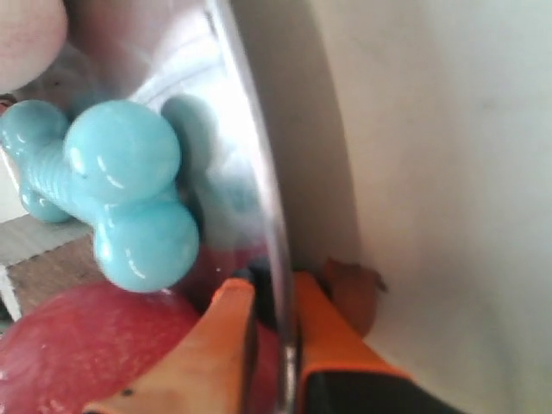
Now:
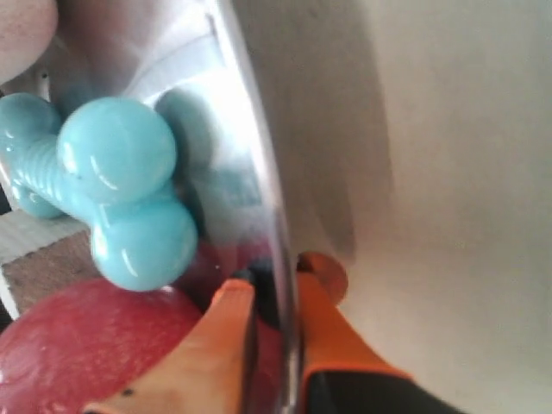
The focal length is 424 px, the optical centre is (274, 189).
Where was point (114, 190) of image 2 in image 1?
moved
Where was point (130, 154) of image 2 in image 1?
moved
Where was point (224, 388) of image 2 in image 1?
on the gripper
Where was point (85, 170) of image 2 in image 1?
moved
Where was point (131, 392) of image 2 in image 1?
on the gripper
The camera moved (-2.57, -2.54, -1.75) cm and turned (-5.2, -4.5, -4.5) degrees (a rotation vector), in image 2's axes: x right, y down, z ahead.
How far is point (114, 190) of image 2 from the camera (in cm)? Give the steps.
In image 1: it moved, so can't triangulate
Depth by eye ≈ 10.5 cm
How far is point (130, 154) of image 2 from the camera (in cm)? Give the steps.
In image 1: it moved, so can't triangulate
Depth by eye ≈ 10.6 cm
